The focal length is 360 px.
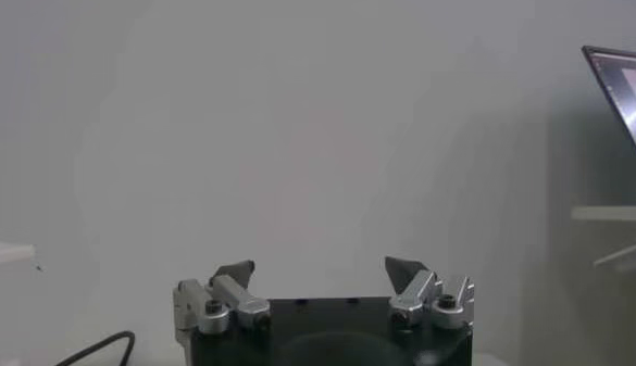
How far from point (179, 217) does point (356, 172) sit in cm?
25.3

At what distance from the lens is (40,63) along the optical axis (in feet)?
1.566

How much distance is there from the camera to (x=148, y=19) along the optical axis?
0.498 metres

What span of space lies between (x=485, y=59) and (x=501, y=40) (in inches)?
1.65

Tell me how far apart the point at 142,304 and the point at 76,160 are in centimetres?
21.4

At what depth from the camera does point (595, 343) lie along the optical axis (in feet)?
1.805

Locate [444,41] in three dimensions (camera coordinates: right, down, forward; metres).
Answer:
(0.192, -0.215, 0.551)

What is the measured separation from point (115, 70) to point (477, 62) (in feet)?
1.741

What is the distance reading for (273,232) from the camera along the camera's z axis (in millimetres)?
496

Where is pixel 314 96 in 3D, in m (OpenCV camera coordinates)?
(-0.005, -0.125, 0.518)

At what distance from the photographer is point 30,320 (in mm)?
450

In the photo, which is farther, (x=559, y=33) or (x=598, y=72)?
(x=559, y=33)

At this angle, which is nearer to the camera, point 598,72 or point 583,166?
point 598,72

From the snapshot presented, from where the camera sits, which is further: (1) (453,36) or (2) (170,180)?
(1) (453,36)

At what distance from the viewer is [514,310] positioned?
1.755 feet

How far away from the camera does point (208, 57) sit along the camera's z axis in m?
0.504

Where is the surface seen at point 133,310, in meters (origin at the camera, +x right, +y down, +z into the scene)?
(-0.246, 0.169, 0.465)

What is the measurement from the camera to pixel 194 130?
1.621ft

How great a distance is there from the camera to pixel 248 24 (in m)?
0.514

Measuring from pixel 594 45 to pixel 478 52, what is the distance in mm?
204

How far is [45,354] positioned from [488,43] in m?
0.768
